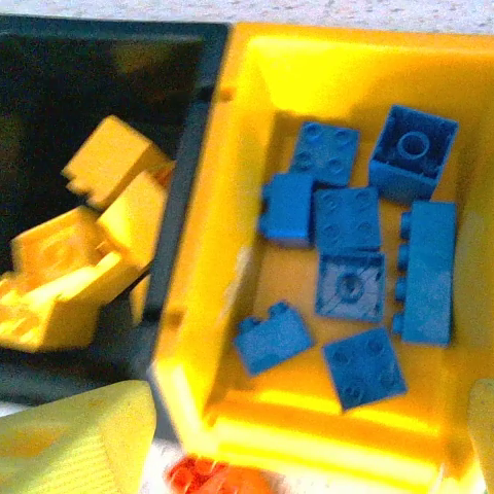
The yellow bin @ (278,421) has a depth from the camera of 16 cm.
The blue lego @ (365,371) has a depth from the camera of 18 cm.
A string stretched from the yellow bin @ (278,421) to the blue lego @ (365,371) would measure 4 cm.
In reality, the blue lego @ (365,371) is 3 cm wide.
